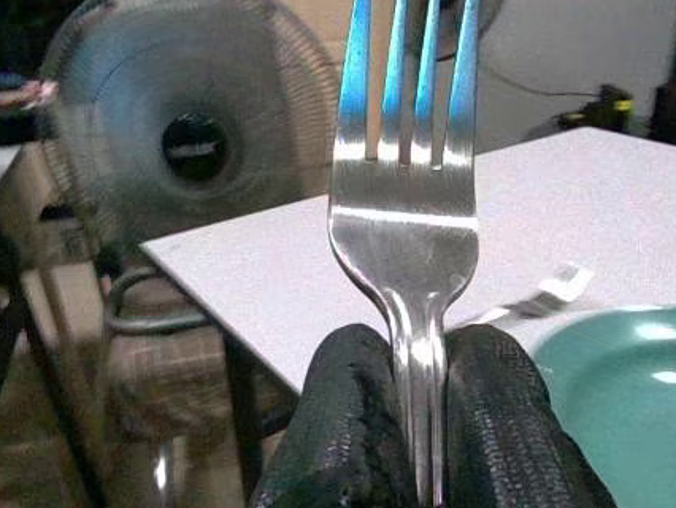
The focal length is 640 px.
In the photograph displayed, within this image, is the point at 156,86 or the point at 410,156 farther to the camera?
the point at 156,86

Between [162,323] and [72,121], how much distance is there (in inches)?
12.71

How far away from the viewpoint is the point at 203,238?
2.101 feet

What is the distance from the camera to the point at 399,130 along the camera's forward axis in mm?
119

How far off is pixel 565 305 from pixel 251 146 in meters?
0.607

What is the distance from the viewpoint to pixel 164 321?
3.354ft

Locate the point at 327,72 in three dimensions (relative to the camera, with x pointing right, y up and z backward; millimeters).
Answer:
(-14, 270, -987)

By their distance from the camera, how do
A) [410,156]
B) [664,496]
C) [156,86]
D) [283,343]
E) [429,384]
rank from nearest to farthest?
[429,384] → [410,156] → [664,496] → [283,343] → [156,86]

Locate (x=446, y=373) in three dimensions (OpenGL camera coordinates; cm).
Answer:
(1.6, -1.7, -9.1)

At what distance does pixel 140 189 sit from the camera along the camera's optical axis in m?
0.964

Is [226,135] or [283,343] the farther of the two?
[226,135]

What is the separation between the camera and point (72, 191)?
3.236 ft

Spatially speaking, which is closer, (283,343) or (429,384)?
(429,384)

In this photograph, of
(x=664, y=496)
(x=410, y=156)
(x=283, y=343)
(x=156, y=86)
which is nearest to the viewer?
(x=410, y=156)

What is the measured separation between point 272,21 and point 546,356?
72.9 cm

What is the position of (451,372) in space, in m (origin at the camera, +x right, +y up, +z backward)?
(0.016, -0.017, -0.091)

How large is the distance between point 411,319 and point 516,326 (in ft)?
1.178

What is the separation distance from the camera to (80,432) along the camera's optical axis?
119.7 centimetres

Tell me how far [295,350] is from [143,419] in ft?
1.988

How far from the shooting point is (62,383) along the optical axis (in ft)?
3.844

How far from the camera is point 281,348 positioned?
446 mm

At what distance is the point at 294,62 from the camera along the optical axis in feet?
3.134

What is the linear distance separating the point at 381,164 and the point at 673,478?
10.42 inches
